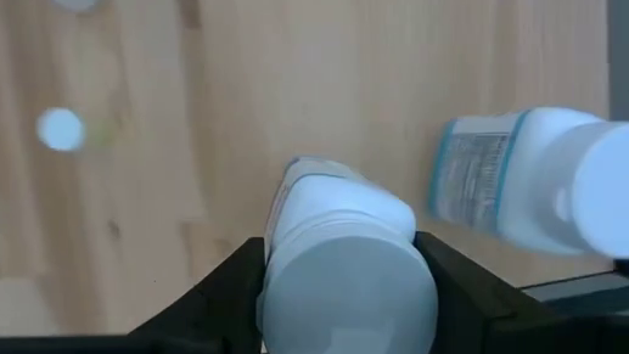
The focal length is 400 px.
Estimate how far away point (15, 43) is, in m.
0.293
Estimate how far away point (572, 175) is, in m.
0.117
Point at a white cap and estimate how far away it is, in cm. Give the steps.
Pixel: (605, 172)
Opposite edges: (604, 123), (604, 254)
Apparent size = 254 − 123 = 131 px
Actual size ≈ 3.9 cm
Distance = focal length × actual size ÷ apparent size = 400 × 3.9 ÷ 131 = 11.9 cm
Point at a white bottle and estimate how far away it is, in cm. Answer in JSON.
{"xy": [551, 178], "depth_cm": 12.3}
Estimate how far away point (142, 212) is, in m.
0.318
